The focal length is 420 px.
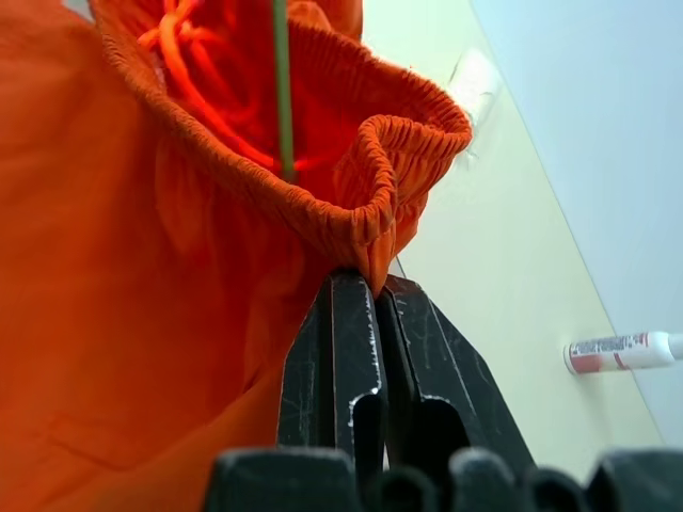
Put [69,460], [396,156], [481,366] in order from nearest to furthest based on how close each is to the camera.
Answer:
[481,366] → [396,156] → [69,460]

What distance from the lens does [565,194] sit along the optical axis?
574mm

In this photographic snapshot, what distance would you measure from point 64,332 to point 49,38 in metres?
0.14

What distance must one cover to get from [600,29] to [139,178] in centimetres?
57.3

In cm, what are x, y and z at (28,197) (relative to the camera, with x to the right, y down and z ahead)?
(-12.6, -2.3, 17.0)

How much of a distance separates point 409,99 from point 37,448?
0.17 metres

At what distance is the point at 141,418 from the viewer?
0.16 m

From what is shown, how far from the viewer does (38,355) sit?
156mm

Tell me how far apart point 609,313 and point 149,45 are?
622 mm

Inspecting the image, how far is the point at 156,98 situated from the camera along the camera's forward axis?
120mm

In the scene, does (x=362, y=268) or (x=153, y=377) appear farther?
(x=153, y=377)

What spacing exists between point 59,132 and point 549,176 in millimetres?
583

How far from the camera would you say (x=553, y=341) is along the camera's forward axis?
0.47m

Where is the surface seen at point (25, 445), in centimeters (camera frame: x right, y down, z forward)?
(-11.0, 6.8, 14.7)

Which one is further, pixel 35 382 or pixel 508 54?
pixel 508 54

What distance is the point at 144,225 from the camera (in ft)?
0.61

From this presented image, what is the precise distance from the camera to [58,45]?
0.634 feet

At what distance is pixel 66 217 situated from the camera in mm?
176

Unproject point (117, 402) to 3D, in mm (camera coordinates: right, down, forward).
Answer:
(-85, 58, 162)

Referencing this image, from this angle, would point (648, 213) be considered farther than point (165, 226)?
Yes

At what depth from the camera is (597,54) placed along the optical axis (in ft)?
1.69

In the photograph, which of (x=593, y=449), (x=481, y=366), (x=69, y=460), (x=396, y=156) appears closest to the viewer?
(x=481, y=366)

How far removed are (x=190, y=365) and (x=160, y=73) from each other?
0.375 feet
